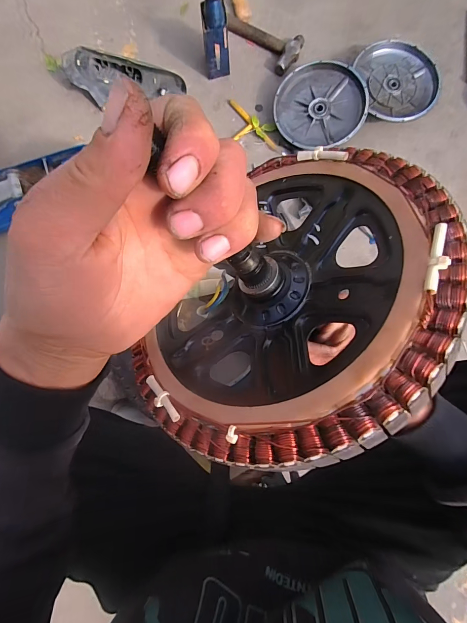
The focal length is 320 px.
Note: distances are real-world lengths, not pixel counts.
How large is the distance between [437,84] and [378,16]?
0.813ft

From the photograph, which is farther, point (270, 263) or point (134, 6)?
point (134, 6)

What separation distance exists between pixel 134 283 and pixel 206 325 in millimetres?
67

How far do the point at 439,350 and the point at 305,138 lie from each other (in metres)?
0.80

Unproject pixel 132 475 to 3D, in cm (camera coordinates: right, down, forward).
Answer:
(-11.6, 19.0, 36.5)

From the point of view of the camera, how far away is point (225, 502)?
1.348ft

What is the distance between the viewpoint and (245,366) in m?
0.18

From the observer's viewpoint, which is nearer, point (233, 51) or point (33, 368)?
point (33, 368)

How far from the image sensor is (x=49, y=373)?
0.17 metres

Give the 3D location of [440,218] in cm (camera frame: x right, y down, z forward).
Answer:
(10.0, -4.5, 15.2)

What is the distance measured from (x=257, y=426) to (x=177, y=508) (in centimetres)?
29.7

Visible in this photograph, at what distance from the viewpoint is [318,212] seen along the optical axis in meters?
0.20

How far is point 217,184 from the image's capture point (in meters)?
0.12

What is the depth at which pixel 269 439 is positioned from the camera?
14.8 cm

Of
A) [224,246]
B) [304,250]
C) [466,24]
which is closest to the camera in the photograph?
[224,246]

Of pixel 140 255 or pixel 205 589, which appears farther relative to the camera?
pixel 205 589

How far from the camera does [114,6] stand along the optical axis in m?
0.86

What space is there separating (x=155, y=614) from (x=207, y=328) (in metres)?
0.21

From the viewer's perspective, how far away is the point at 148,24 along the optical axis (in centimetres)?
85.6

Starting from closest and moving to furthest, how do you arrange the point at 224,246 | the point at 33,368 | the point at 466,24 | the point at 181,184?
1. the point at 181,184
2. the point at 224,246
3. the point at 33,368
4. the point at 466,24

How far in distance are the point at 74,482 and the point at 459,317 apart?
0.36 metres

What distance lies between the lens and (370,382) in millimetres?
136

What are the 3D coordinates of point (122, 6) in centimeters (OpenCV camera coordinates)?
(-30.2, -83.2, 85.9)
